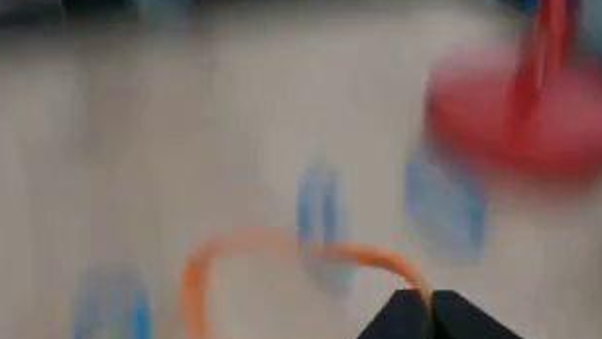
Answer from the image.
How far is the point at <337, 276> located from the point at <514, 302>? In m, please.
0.099 m

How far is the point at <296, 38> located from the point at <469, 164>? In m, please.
0.225 m

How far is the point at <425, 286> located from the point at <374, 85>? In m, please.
0.227 m

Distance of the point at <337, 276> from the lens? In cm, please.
35.2 cm

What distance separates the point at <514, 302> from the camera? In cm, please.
33.9 cm

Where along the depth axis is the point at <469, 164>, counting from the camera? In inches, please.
17.0 in

